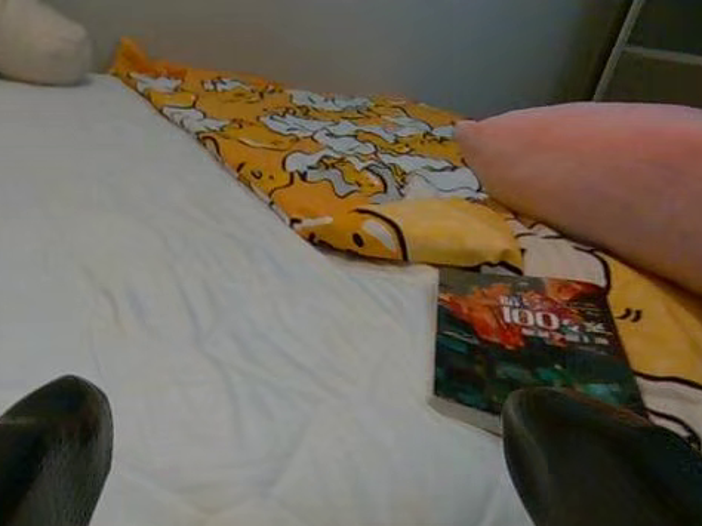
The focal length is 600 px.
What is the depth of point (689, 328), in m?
0.505
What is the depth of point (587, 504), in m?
0.079
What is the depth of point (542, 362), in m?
0.451
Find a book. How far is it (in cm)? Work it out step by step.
Location: (511, 334)
Opposite edges: (436, 349), (626, 360)
Apparent size = sqrt((626 - 436)^2 + (360 - 349)^2) = 190 px
True size: about 15.0 cm
Depth = focal length * true size / apparent size = 600 * 15.0 / 190 = 47.4 cm
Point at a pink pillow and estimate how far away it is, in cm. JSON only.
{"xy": [634, 178], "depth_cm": 54.3}
